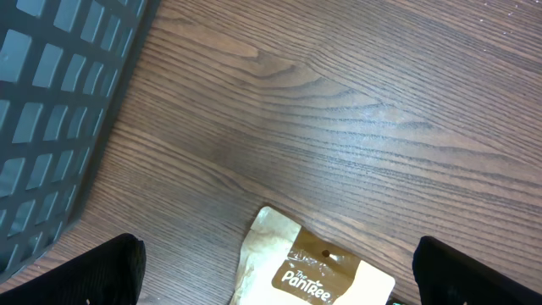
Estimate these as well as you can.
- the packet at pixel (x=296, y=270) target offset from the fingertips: right: 2.3 centimetres, then down: 14.4 centimetres, then forward: 11.6 centimetres
